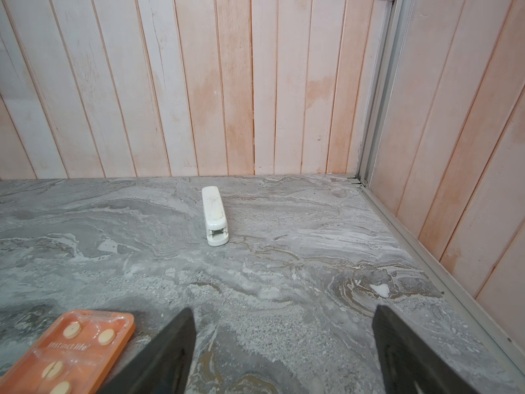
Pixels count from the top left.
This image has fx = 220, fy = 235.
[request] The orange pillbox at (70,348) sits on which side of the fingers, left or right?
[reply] Left
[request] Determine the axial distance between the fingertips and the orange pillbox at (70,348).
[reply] 4.6 cm
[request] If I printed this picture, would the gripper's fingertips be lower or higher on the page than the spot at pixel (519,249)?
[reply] Lower
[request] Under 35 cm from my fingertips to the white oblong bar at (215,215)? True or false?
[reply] True
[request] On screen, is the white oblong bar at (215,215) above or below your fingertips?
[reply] Above
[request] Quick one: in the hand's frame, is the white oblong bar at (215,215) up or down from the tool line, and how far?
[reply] 7.9 cm down
